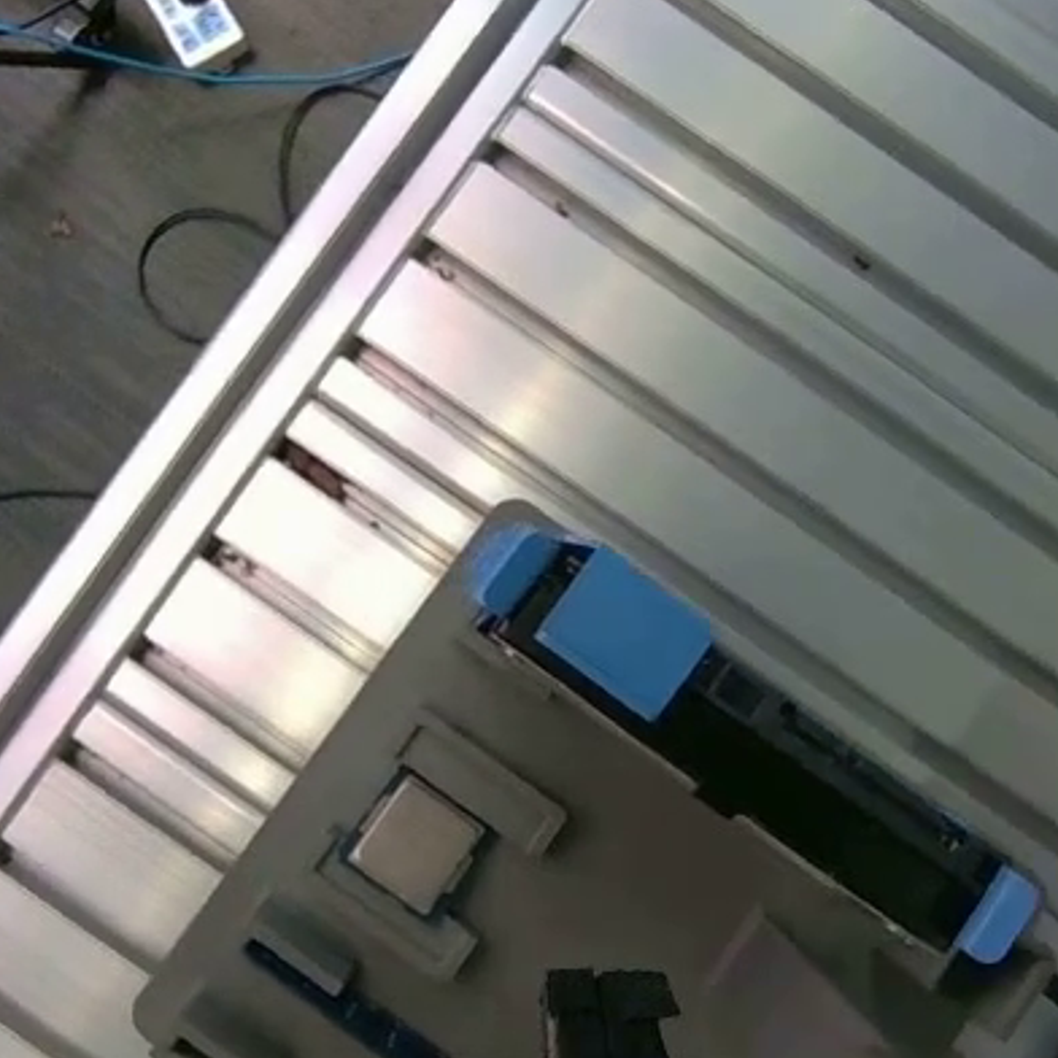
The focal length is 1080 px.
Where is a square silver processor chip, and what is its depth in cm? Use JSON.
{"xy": [414, 846], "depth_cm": 32.7}
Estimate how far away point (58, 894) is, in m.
0.347
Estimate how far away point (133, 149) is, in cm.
120.2
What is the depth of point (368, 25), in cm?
121.5
